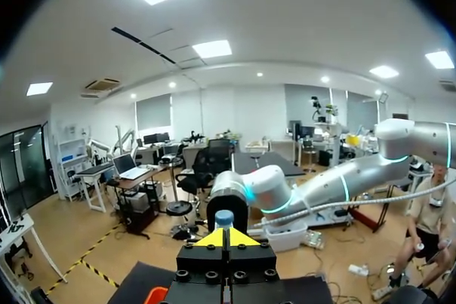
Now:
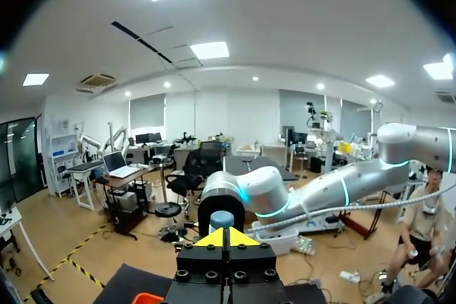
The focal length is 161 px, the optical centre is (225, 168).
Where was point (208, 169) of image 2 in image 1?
[217, 167]
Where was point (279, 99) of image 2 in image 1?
[285, 94]
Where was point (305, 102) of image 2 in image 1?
[310, 96]
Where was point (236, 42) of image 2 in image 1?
[237, 40]
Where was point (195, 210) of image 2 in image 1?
[205, 208]
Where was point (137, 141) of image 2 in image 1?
[145, 142]
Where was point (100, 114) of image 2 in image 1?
[106, 117]
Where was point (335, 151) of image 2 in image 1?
[342, 144]
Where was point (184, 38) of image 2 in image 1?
[185, 39]
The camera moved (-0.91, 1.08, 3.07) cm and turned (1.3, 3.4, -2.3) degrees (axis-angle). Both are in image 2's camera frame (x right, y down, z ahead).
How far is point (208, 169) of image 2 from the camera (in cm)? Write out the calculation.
Same point in image 1: (217, 167)
Lens distortion: small
With the camera's turn undone = (217, 167) rotated by (-1.3, -3.4, 2.3) degrees = (207, 170)
Disparity in x = 207 - 208 = -1 px, too small to triangulate
Estimated depth ~ 276.2 cm
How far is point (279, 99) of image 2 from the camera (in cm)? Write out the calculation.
Same point in image 1: (285, 94)
Lens distortion: too large to triangulate
Estimated depth ~ 449.9 cm
